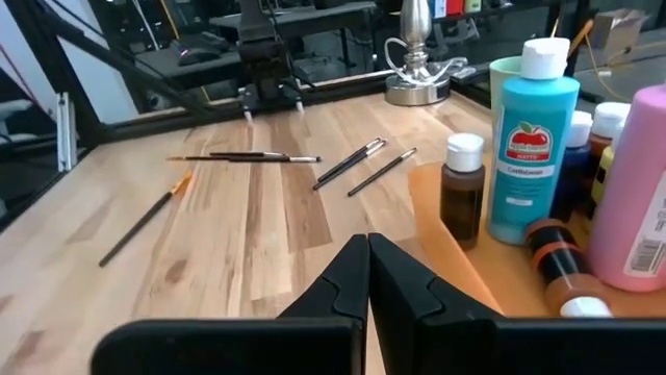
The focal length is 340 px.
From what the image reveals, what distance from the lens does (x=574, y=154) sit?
0.271 m

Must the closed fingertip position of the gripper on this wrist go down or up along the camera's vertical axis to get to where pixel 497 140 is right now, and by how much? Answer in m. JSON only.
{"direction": "up", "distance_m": 0.056}

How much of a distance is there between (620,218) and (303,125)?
493 millimetres

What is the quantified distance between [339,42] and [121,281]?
3.756 meters

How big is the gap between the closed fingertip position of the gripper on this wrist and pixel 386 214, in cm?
25.4

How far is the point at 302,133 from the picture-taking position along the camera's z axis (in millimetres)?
587

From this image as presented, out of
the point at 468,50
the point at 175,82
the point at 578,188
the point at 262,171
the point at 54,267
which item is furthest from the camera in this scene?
the point at 468,50

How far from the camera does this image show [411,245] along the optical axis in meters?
0.314

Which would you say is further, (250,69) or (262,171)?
(250,69)

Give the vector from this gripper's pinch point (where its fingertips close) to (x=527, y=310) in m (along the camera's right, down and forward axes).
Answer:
(0.123, 0.069, 0.130)

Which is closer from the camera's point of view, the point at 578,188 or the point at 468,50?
the point at 578,188

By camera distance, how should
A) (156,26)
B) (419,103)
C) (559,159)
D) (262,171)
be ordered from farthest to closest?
(156,26) > (419,103) > (262,171) > (559,159)

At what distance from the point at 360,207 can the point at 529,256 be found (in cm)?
16.9

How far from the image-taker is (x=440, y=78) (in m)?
0.639

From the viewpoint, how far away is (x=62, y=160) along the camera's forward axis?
58.2 cm

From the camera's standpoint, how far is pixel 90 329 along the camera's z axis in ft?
0.893

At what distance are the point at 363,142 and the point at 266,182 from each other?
0.166 m

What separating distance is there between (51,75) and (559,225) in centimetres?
78.7

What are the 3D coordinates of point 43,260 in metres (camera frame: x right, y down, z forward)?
(-0.322, 0.079, 0.361)

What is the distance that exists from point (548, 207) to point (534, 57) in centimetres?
12.1

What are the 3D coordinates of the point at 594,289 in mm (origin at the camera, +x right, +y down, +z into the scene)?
(160, 64, 210)

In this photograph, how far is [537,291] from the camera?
252mm

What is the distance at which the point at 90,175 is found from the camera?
54.9 cm

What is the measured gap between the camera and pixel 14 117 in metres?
1.374

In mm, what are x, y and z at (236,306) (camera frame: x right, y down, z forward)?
(-85, 97, 275)

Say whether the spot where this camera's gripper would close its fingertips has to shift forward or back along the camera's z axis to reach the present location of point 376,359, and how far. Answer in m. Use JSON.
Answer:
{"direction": "forward", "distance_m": 0.115}

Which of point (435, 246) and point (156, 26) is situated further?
point (156, 26)
